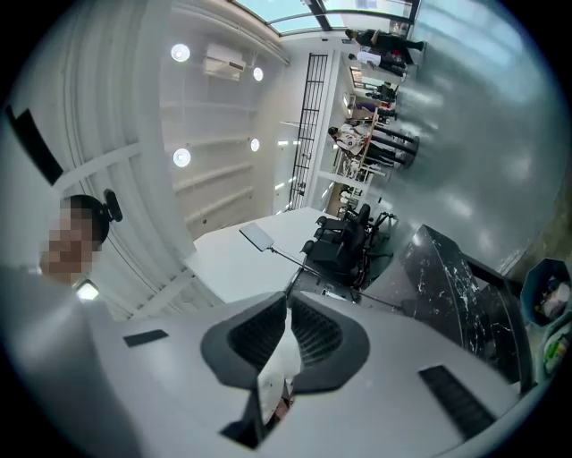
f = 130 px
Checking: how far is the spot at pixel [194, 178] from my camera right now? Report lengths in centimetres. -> 465.0 centimetres.
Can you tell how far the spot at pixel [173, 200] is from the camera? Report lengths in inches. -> Close to 49.9 inches.
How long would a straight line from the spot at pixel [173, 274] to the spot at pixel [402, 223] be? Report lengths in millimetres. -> About 3489 millimetres apart.
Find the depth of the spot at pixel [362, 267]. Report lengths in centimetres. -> 210.0 centimetres or so.
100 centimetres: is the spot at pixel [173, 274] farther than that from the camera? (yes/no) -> Yes.
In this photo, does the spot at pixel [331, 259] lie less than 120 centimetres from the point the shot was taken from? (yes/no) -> No.
